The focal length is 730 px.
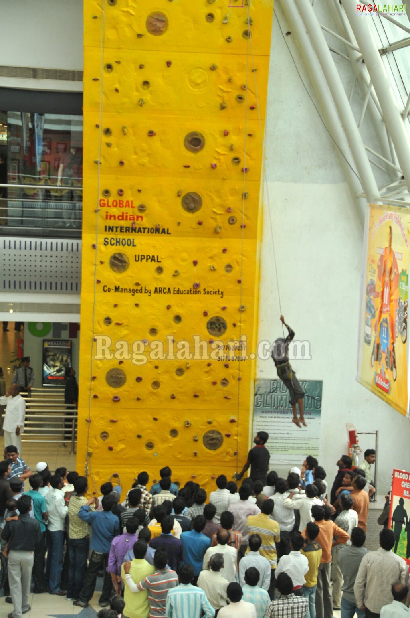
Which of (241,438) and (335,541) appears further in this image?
(241,438)

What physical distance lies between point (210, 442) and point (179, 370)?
1.19 m

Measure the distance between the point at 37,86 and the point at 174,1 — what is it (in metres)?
2.61

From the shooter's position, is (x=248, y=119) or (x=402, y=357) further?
(x=248, y=119)

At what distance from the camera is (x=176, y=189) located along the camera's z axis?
10883 millimetres

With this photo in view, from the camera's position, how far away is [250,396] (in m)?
11.3

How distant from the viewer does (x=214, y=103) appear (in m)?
10.8

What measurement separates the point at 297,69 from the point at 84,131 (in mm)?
3522

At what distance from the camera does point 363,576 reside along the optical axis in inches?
258

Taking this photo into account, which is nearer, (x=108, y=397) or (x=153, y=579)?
(x=153, y=579)

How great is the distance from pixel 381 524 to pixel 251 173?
542 centimetres

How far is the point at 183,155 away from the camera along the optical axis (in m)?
10.8

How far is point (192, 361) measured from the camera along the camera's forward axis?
11.1m

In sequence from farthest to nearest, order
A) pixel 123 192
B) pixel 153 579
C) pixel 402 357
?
pixel 123 192
pixel 402 357
pixel 153 579

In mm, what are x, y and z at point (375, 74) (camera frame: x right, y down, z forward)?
(2066, -2832, 8828)

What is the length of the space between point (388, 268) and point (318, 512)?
8.89 feet

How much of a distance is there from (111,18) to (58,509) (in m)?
6.88

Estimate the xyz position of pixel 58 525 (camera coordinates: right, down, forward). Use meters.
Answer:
(-1.61, 2.37, 8.00)

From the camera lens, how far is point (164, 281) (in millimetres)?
11000

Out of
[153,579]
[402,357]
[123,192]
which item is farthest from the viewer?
[123,192]

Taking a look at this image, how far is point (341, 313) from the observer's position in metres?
11.8

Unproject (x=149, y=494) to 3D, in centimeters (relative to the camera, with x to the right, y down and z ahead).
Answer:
(-61, 206, 809)

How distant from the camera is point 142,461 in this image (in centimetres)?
1105
